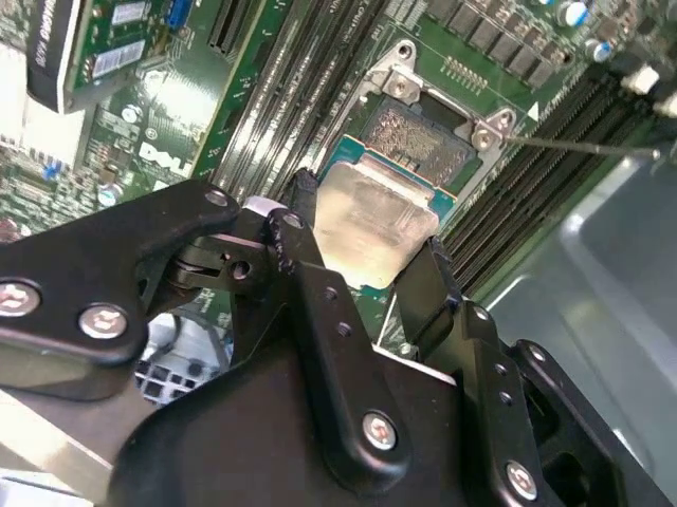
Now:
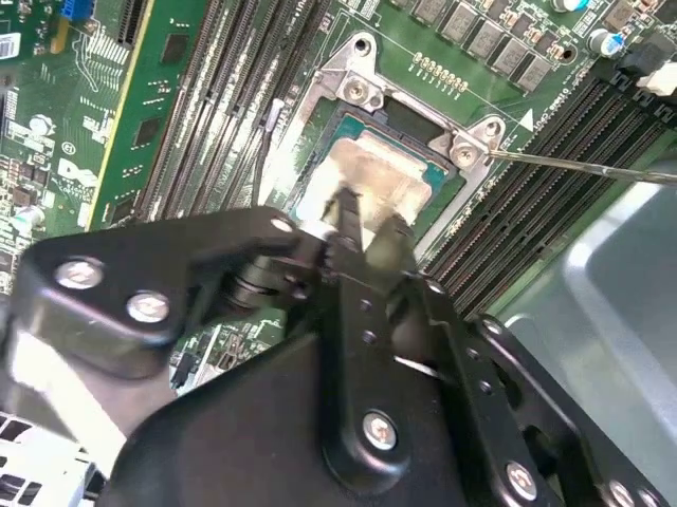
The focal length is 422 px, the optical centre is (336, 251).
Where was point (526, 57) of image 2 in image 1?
[534, 61]
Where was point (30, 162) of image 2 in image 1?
[116, 145]
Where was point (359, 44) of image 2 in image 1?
[402, 50]
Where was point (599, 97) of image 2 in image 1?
[591, 94]
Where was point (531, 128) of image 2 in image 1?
[536, 118]
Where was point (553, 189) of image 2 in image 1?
[554, 168]
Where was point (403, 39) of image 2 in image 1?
[437, 46]
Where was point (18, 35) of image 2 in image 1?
[143, 42]
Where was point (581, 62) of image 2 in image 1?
[577, 65]
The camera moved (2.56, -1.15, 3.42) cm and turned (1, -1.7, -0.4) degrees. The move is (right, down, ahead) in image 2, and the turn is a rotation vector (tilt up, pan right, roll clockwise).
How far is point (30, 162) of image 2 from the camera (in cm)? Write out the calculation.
Match in image 1: (116, 145)
Lens distortion: small
Corrected for the turn = (116, 145) rotated by (-1, 1.7, 0.4) degrees = (133, 153)
Shift in x = 133 - 30 = 103 px
Pixels from centre = 133 - 336 = -203 px
Depth = (focal length * move right - pixels from centre * move ahead) / shift = (422 * 2.56 - (-203) * 3.42) / 103 = (1080.32 - (-694.26)) / 103 = 1774.58 / 103 = 17.2 cm
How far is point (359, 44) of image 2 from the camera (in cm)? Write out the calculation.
Match in image 1: (402, 50)
Lens distortion: small
Corrected for the turn = (402, 50) rotated by (-1, 1.7, 0.4) degrees = (416, 58)
Shift in x = 416 - 359 = 57 px
Pixels from centre = 416 - 336 = 80 px
Depth = (focal length * move right - pixels from centre * move ahead) / shift = (422 * 2.56 - 80 * 3.42) / 57 = (1080.32 - 273.6) / 57 = 806.72 / 57 = 14.2 cm
